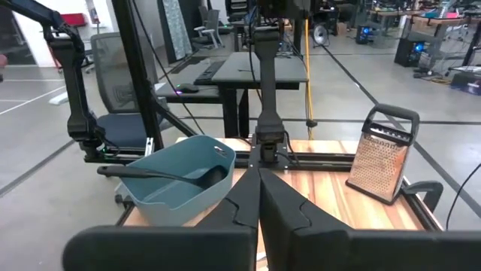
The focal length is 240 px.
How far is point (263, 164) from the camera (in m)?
0.763
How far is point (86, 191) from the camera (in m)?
2.006
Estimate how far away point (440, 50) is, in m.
4.378
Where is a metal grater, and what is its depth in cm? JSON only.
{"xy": [385, 153], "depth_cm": 59.6}
